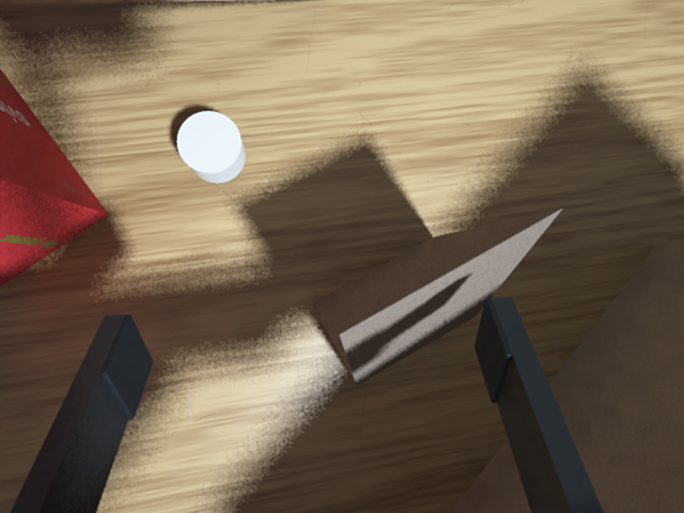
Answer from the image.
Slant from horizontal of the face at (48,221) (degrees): 90
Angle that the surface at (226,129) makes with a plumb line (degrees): 90
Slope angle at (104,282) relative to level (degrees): 0
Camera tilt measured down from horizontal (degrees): 83
